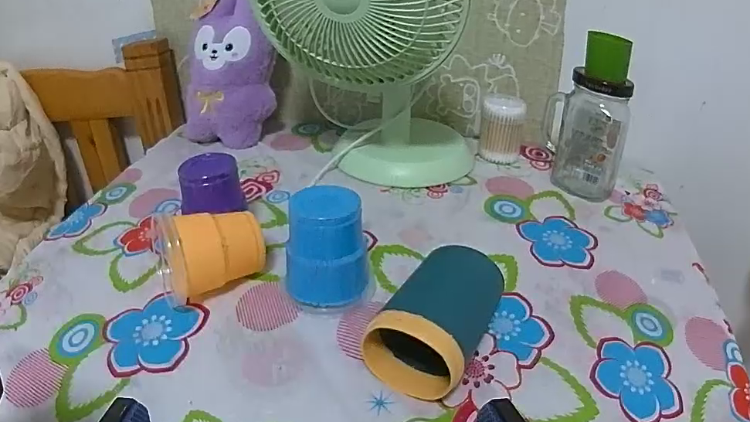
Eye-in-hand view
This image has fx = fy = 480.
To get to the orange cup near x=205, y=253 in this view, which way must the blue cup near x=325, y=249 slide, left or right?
left
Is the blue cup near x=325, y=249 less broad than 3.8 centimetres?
no
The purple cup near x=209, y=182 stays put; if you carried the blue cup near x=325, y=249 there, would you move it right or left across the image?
left
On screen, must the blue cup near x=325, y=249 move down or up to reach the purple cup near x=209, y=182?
up
